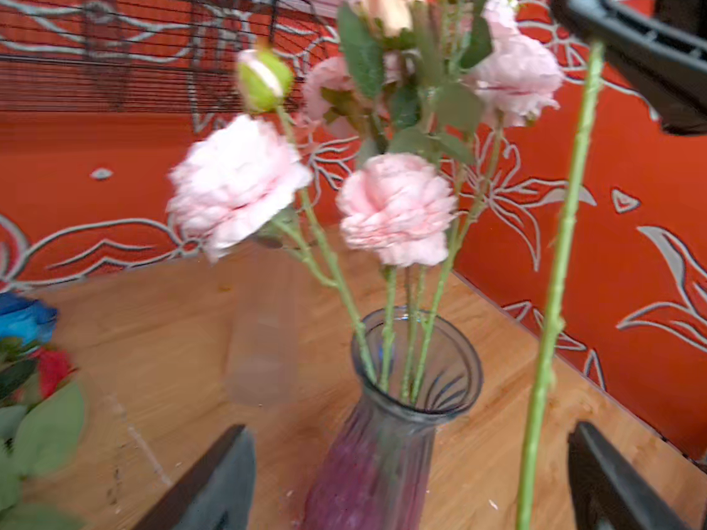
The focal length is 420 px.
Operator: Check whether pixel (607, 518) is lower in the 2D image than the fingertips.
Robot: Yep.
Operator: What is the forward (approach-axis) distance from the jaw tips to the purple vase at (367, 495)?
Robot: 0.137 m forward.
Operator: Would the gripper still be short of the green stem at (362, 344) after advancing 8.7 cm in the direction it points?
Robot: yep
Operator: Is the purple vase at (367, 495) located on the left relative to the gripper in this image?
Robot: yep
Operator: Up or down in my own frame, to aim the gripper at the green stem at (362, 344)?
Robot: Shift down.
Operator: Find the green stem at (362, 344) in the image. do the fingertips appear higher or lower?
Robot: The fingertips are lower in the image.
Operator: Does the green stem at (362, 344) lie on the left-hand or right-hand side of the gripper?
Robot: Left, no doubt.
